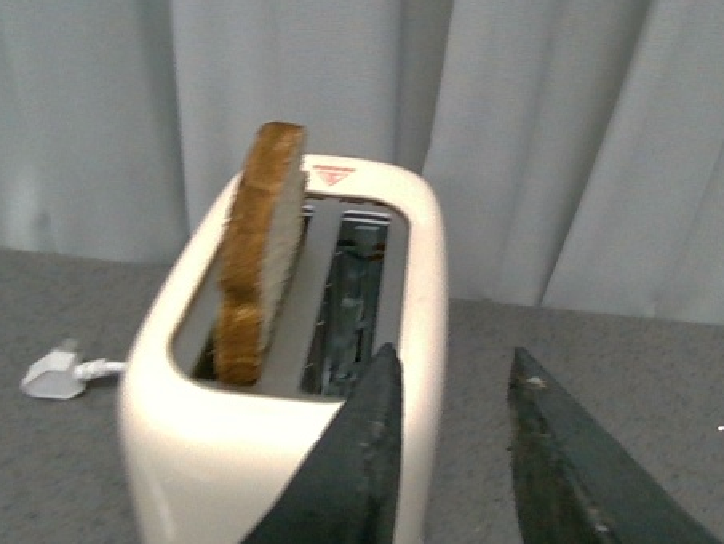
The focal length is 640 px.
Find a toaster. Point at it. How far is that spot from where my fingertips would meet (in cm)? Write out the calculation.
Where the fingertips would meet: pixel (453, 365), depth ≈ 10.2 cm
Toaster: pixel (214, 452), depth ≈ 21.9 cm
Forward = object depth − fingertip depth = 21.9 − 10.2 = 11.7 cm
Right of the fingertips ≈ -7.0 cm
Down from the fingertips ≈ 5.1 cm
Straight-line distance = √(forward² + right² + down²) = √(11.7² + (-7.0)² + 5.1²) = 14.6 cm
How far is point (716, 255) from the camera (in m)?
0.513
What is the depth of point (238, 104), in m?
0.469
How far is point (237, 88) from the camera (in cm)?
46.1
